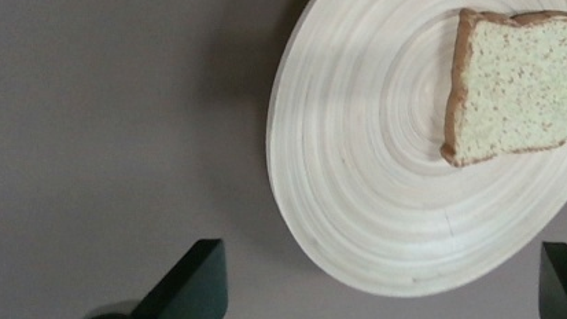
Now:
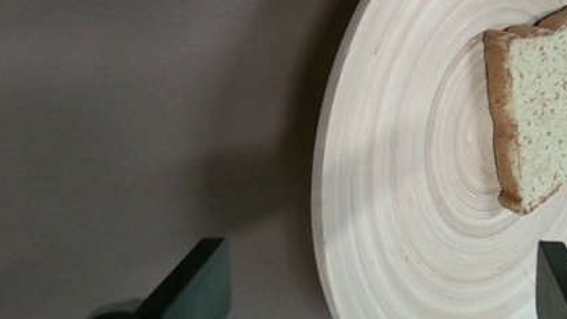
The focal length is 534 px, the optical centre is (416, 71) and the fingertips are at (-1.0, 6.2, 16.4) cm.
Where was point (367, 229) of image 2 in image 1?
[315, 122]
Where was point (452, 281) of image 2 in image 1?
[378, 195]
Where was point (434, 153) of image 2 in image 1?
[391, 89]
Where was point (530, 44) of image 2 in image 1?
[496, 29]
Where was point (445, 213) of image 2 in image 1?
[388, 141]
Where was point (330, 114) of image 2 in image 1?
[303, 23]
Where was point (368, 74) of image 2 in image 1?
[345, 6]
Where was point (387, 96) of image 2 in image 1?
[359, 30]
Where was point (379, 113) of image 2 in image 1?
[349, 40]
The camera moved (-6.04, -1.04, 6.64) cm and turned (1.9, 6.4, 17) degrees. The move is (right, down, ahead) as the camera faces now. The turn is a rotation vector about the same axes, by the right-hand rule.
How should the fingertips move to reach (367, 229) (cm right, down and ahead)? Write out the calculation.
Match in image 1: (315, 122)
Lens distortion: small
Without the rotation = (315, 122) rotated by (-1.9, -6.4, -17) degrees = (275, 178)
Shift in x = 275 - 367 = -92 px
Pixels from centre = 275 - 416 = -141 px
Depth = (focal length * move right - pixels from centre * move ahead) / shift = (534 * (-6.04) - (-141) * 6.64) / (-92) = (-3225.36 - (-936.24)) / (-92) = -2289.12 / (-92) = 24.9 cm
Right of the camera = (x - centre x) * depth / focal length = (367 - 416) * 24.9 / 534 = -2.3 cm
Down from the camera = (y - centre y) * depth / focal length = (229 - 71) * 24.9 / 534 = 7.4 cm
Offset = (right, down, depth) - fingertips = (-2.3, 7.4, 24.9) - (-1.0, 6.2, 16.4) = (-1.3, 1.2, 8.5) cm
Between the fingers? no
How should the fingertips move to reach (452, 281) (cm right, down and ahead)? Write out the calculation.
Match in image 1: (378, 195)
Lens distortion: small
Without the rotation = (378, 195) rotated by (-1.9, -6.4, -17) degrees = (359, 230)
Shift in x = 359 - 452 = -93 px
Pixels from centre = 359 - 416 = -57 px
Depth = (focal length * move right - pixels from centre * move ahead) / shift = (534 * (-6.04) - (-57) * 6.64) / (-93) = (-3225.36 - (-378.48)) / (-93) = -2846.88 / (-93) = 30.6 cm
Right of the camera = (x - centre x) * depth / focal length = (452 - 416) * 30.6 / 534 = 2.1 cm
Down from the camera = (y - centre y) * depth / focal length = (281 - 71) * 30.6 / 534 = 12.0 cm
Offset = (right, down, depth) - fingertips = (2.1, 12.0, 30.6) - (-1.0, 6.2, 16.4) = (3.1, 5.8, 14.2) cm
Between the fingers? no
